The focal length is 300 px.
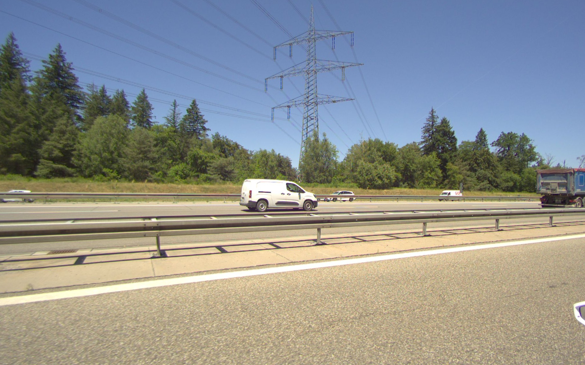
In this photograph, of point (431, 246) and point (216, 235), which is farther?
point (216, 235)

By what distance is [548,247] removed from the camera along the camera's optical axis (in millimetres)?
7709

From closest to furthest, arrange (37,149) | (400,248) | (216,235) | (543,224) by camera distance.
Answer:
1. (400,248)
2. (216,235)
3. (543,224)
4. (37,149)

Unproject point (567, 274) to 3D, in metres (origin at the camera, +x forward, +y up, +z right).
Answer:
(5.38, -1.59, 4.94)

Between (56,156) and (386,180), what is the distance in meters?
76.9

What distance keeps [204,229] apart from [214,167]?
6807cm

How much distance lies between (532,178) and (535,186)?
25.2 inches

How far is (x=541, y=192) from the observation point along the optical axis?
81.9 ft

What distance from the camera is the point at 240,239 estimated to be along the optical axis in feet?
26.0

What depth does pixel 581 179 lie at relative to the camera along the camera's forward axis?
2486cm

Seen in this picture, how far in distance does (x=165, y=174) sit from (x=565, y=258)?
68318mm

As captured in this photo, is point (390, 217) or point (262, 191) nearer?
point (390, 217)

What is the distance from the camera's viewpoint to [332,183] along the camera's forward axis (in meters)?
75.6

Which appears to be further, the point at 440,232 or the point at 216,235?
the point at 440,232

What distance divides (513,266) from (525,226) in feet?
25.4

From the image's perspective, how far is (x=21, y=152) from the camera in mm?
57581

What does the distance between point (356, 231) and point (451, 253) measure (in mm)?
3278

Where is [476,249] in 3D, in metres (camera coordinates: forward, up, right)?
(7.25, -1.56, 4.44)

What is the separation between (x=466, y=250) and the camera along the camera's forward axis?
7.14m

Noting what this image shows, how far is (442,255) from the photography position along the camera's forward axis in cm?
662

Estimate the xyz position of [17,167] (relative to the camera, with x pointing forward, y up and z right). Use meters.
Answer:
(60.35, 2.77, -54.33)

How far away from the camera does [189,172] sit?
76198mm

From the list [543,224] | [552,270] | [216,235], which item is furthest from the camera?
[543,224]
